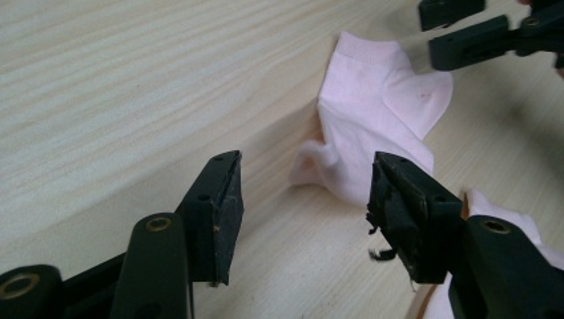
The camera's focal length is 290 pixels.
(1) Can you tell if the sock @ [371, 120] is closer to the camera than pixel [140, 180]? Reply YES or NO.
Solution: NO
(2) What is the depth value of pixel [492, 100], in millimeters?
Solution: about 260 mm
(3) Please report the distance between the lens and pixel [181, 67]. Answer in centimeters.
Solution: about 15.6 cm
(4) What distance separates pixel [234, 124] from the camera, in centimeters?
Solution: about 15.6 cm
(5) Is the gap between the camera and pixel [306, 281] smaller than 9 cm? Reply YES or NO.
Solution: NO
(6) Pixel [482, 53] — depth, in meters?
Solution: about 0.166 m
